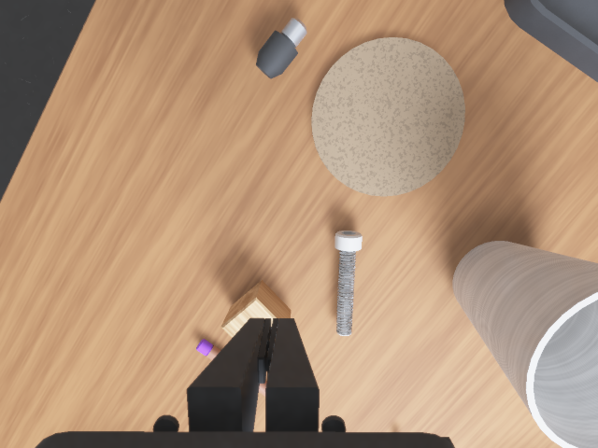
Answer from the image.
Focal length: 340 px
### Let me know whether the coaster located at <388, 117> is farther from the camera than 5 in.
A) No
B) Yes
B) Yes

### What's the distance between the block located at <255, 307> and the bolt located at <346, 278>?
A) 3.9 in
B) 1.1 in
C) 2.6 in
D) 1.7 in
C) 2.6 in

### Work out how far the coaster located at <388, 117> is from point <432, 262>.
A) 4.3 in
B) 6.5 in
A) 4.3 in

